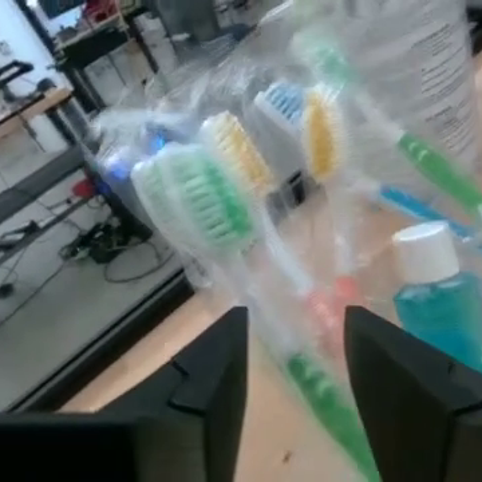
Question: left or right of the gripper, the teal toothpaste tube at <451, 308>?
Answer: right

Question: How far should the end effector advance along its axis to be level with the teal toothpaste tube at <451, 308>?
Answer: roughly 5.8 centimeters

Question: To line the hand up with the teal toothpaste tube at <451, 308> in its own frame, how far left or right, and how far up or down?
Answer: right 6.9 centimeters, down 2.7 centimeters

